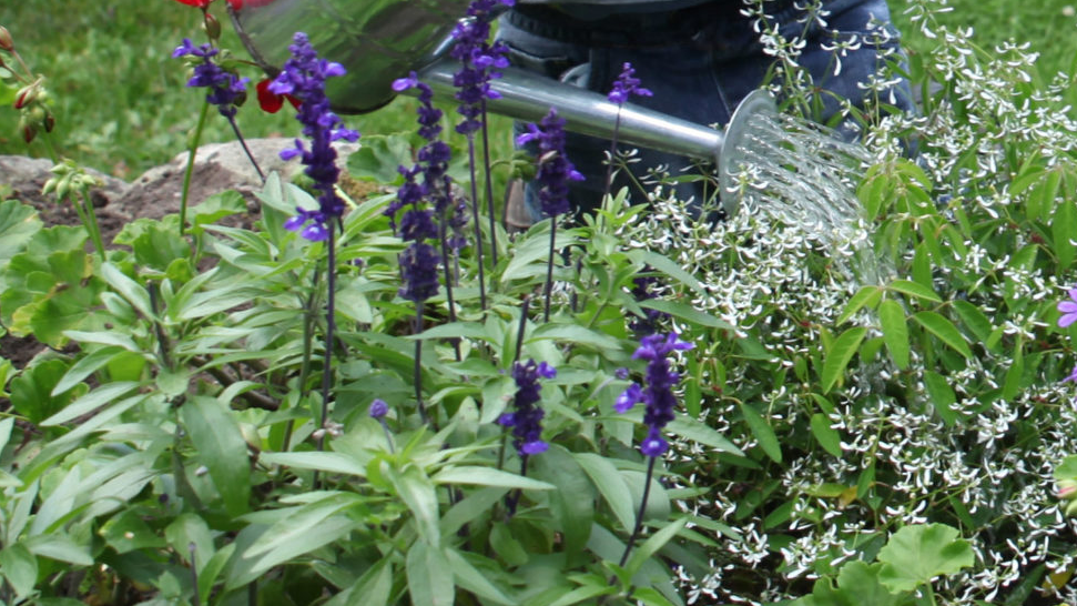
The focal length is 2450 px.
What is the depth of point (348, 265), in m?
1.14
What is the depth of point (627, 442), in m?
1.08
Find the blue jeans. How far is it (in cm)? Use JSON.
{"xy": [714, 57], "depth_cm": 144.2}
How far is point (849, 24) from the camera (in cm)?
145.2
